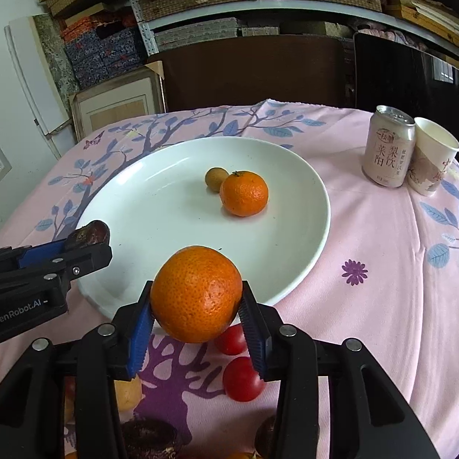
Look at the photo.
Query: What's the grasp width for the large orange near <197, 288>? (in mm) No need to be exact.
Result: 39 mm
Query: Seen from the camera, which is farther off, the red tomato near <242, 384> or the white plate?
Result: The white plate
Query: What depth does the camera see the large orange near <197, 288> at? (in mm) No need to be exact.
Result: 91 mm
